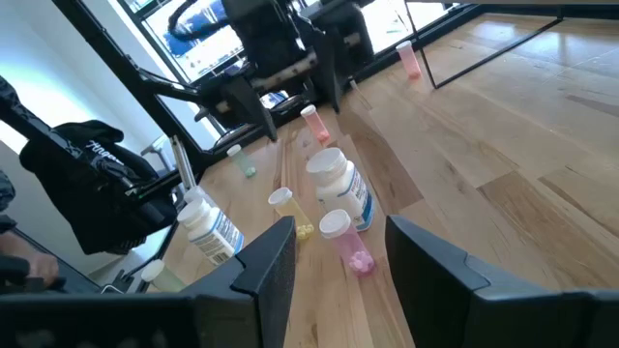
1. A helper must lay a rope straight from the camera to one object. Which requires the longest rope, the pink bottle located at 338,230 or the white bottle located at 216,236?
the white bottle
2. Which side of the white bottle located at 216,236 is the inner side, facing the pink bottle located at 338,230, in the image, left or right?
right
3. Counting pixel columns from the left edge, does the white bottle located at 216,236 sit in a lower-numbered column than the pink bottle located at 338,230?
yes
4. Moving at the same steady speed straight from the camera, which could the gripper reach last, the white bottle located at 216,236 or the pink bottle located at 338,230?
the white bottle
